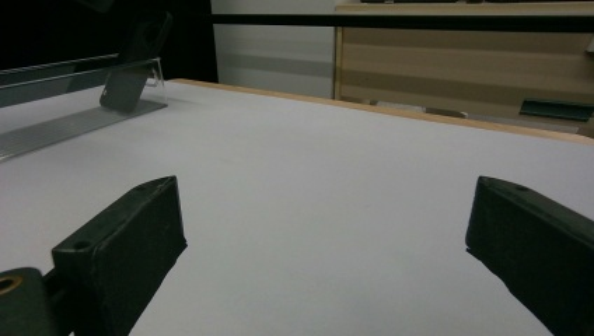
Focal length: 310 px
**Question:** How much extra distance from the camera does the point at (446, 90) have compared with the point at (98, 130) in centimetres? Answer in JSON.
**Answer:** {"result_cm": 91.1}

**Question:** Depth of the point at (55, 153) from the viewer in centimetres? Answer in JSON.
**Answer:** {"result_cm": 33.9}

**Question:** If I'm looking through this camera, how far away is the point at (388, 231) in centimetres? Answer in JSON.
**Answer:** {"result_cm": 21.3}

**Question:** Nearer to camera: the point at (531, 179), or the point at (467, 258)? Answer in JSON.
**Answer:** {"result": "point at (467, 258)"}

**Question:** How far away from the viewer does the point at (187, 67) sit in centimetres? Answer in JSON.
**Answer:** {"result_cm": 149.5}

